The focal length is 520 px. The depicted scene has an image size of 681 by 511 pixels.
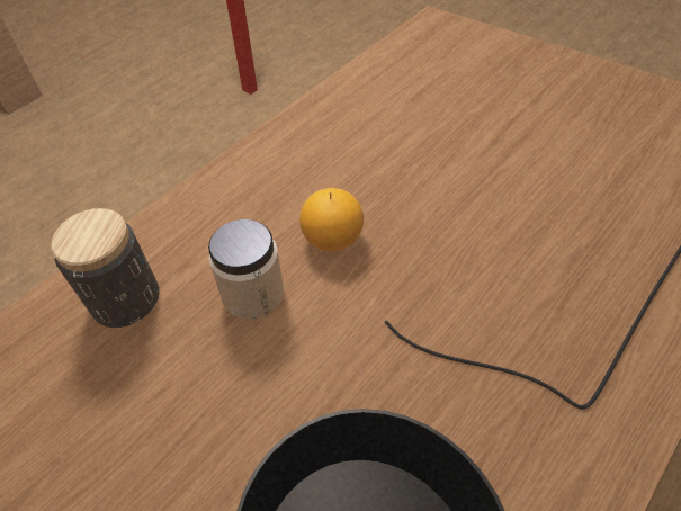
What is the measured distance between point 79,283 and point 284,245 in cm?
26.2

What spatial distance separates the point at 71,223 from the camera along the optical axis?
1.827ft

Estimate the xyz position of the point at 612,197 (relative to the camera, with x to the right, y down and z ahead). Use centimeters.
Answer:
(36.3, -7.8, 74.4)

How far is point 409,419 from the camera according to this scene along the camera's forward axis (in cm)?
43.1

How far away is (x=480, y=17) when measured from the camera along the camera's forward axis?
2.365 metres

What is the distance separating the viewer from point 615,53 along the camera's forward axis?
215.0 centimetres

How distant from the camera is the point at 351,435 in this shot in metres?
0.469

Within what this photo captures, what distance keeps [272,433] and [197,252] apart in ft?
0.895

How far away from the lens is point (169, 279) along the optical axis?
2.179 ft

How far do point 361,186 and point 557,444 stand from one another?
16.11 inches

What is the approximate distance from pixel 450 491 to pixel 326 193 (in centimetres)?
35.7

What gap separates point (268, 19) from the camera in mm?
2427

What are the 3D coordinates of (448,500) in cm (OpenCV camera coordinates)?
(9.6, 22.1, 48.5)

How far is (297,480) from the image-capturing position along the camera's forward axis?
0.497 meters

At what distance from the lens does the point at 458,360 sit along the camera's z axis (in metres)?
0.587

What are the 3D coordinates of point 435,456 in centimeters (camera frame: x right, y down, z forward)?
(7.8, 16.9, 45.2)
